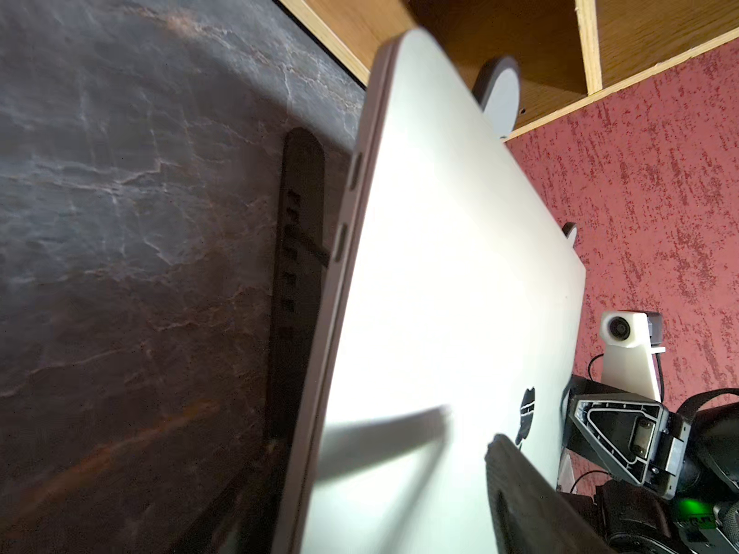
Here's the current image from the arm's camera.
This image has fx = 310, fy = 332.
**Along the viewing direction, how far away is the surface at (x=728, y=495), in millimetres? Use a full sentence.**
The image puts the surface at (x=728, y=495) at a depth of 263 mm.

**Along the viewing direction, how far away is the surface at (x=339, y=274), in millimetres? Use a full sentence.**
The image puts the surface at (x=339, y=274) at a depth of 64 mm.

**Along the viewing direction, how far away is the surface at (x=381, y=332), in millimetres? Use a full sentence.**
The image puts the surface at (x=381, y=332) at a depth of 72 mm.

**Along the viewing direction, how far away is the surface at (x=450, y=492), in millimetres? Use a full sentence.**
The image puts the surface at (x=450, y=492) at a depth of 108 mm.

